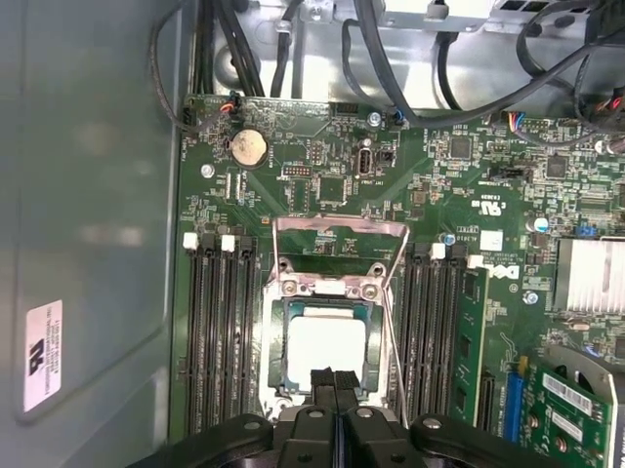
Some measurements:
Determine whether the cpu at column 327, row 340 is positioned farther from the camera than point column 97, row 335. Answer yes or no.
yes
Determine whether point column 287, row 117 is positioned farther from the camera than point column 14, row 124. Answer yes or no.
yes
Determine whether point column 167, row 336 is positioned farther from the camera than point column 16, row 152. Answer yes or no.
yes
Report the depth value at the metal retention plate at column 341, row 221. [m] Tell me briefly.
Estimated at 0.22 m.
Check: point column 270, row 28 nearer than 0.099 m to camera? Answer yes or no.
no
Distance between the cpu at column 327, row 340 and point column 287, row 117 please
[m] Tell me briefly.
Straight line: 0.13 m.
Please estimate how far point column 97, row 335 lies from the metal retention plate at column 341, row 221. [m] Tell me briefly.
Around 0.13 m, point to point.
